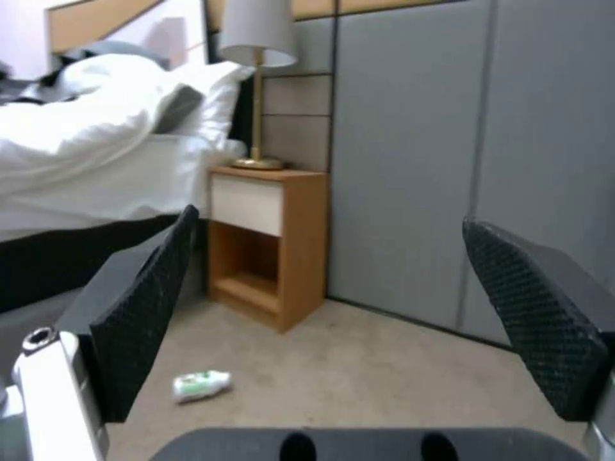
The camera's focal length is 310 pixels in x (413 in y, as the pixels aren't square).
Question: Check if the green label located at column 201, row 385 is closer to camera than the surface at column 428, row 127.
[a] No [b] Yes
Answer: b

